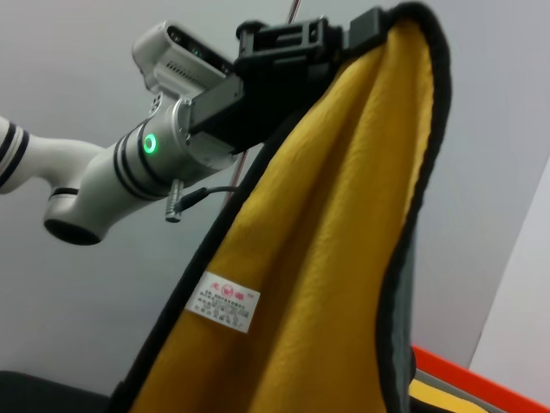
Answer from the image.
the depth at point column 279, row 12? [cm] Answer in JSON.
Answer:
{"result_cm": 66.2}
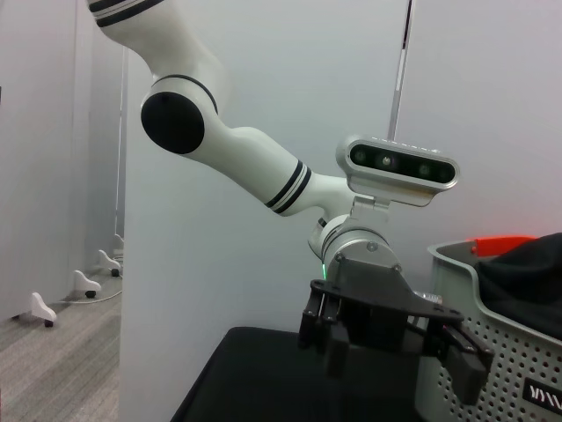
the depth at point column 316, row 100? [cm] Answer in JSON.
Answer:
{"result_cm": 73.9}
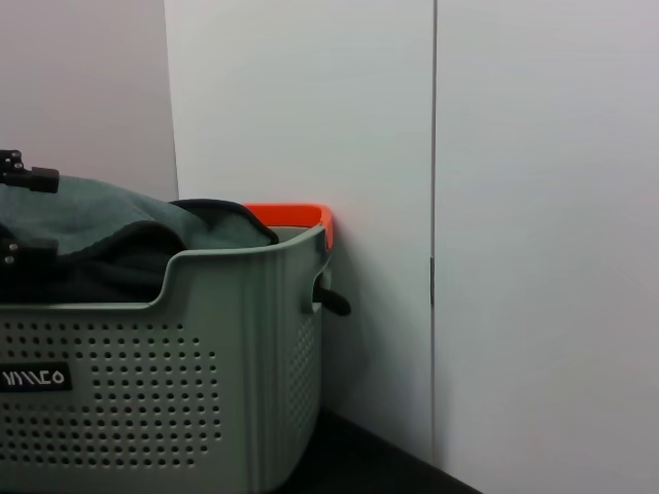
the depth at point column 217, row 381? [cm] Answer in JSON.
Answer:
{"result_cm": 43.6}
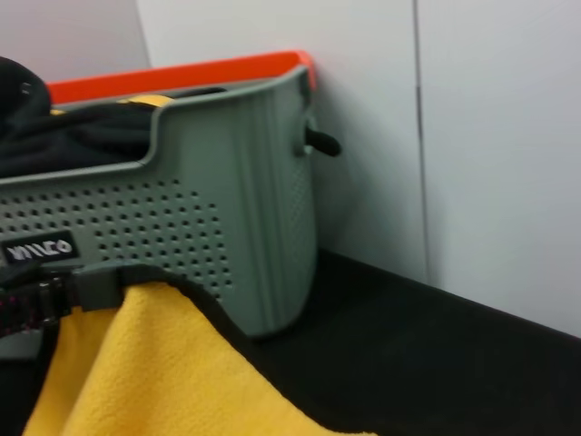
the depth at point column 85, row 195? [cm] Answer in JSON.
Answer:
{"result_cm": 37.4}
